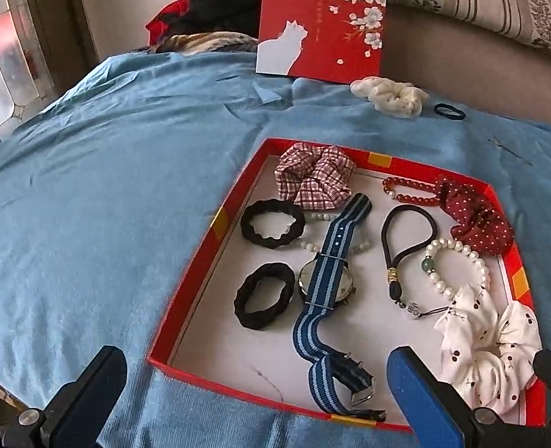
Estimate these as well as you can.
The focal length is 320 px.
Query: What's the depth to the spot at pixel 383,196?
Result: 30.4 centimetres
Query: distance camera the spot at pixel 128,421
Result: 16.1 centimetres
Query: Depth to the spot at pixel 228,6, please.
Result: 68.9 centimetres
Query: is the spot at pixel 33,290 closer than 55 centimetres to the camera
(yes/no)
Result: yes
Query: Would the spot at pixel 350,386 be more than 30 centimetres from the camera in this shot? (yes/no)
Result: no
